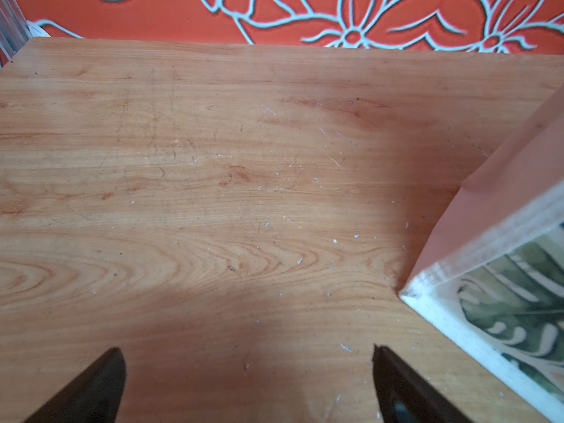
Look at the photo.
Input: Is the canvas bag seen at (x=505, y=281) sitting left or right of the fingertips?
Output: right
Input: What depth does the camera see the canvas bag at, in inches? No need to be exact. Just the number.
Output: 5
